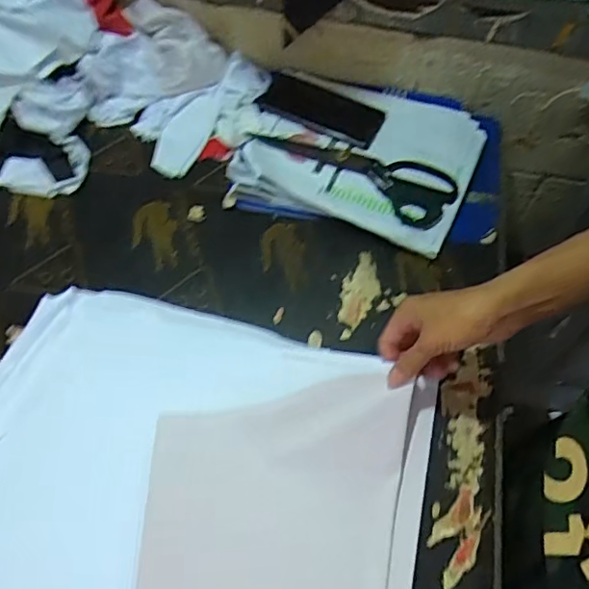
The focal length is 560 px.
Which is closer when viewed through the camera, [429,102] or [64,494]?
[64,494]

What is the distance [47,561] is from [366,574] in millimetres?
293

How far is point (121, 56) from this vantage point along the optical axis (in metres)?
0.748

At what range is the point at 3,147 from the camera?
2.403 feet

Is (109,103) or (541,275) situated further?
(109,103)

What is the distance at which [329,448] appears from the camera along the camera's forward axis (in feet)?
1.852

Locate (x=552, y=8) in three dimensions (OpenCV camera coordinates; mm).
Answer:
(311, -345, 674)

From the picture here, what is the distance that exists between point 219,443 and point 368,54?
0.554m

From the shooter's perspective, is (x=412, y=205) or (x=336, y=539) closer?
(x=336, y=539)

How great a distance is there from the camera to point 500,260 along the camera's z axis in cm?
69.8

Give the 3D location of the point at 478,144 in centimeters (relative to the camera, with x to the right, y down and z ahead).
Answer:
(25.5, -20.7, 77.4)

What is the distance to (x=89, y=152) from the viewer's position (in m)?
0.749

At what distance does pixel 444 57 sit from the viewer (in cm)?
76.1

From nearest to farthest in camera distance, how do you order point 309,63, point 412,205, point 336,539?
1. point 336,539
2. point 412,205
3. point 309,63

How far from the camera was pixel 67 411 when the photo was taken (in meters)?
0.554

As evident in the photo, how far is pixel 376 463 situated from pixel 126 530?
9.75 inches

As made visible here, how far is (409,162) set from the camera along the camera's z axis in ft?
2.382

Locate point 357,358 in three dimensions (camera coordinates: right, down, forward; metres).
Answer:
(0.066, 0.067, 0.584)

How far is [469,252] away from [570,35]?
29.8cm

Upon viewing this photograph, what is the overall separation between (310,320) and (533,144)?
477mm

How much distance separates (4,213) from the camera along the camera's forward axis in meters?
0.713

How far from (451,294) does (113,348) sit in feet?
1.174

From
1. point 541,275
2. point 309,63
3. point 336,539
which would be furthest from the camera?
point 309,63
